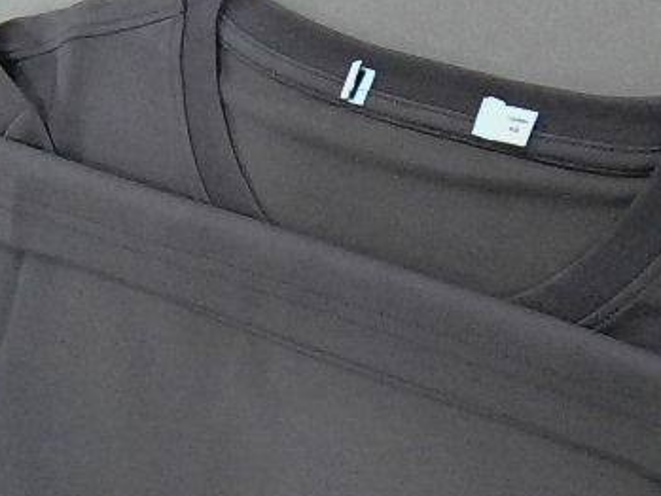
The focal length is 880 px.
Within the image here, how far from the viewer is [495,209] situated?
0.952 feet

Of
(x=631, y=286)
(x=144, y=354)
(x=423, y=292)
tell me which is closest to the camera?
(x=631, y=286)

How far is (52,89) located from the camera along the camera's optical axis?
36.3 cm

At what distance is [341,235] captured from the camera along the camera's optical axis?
0.31 m

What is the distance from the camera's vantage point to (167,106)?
0.34 meters

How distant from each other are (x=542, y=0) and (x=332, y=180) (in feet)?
0.30

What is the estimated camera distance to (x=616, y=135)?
0.27m

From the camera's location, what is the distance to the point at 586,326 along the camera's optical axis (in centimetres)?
27.6

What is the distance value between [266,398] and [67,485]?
0.331 feet

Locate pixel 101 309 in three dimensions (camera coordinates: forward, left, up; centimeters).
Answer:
(35.2, 9.2, -2.5)

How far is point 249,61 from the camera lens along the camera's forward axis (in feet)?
1.07

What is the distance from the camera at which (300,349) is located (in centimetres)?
31.6

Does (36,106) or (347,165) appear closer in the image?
(347,165)

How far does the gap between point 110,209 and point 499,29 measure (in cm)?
16.1

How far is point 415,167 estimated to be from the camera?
301 mm

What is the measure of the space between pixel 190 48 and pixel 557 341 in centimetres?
17.3

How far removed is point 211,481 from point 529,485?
0.398 feet

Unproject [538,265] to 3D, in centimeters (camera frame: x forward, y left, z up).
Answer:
(28.4, -6.8, -0.6)

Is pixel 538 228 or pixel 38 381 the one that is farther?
pixel 38 381

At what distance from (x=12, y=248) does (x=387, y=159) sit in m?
0.17

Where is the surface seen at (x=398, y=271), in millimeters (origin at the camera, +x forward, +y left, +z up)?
(297, -23, -8)

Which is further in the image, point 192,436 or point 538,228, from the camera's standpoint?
point 192,436

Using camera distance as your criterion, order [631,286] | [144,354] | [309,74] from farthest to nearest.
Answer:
1. [144,354]
2. [309,74]
3. [631,286]
